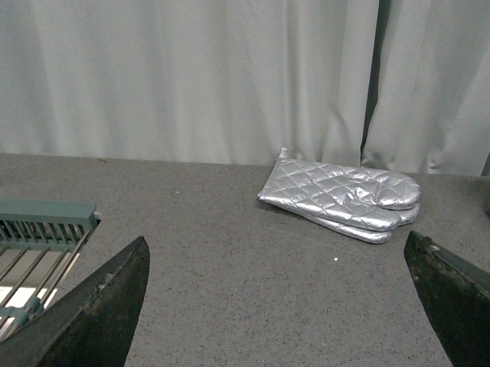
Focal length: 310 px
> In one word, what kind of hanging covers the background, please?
Curtain
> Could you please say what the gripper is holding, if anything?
Nothing
> how far sideways is the oven mitts at (344,195) from the tool tip
(Unit: mm)
Right 157 millimetres.
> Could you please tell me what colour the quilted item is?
Shiny silver
